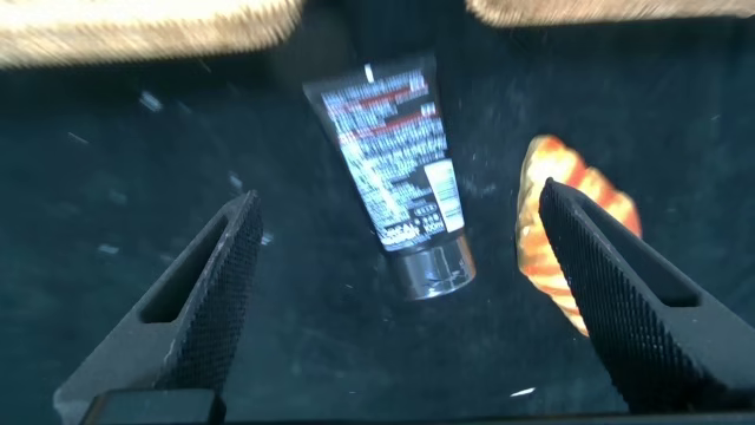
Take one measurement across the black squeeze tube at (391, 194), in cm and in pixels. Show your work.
Real size ≈ 13.3 cm
Endpoints: (367, 65), (412, 299)
Size in the image = √((412 − 367)² + (299 − 65)²) = 238 px
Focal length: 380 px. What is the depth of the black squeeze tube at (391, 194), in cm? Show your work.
Depth = focal length × real size ÷ size in the image = 380 × 13.3 ÷ 238 = 21.2 cm
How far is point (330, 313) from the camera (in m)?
0.240
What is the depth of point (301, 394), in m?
0.246
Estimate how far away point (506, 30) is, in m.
0.232
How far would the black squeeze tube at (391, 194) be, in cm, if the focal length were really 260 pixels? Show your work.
Depth = focal length × real size ÷ size in the image = 260 × 13.3 ÷ 238 = 14.5 cm
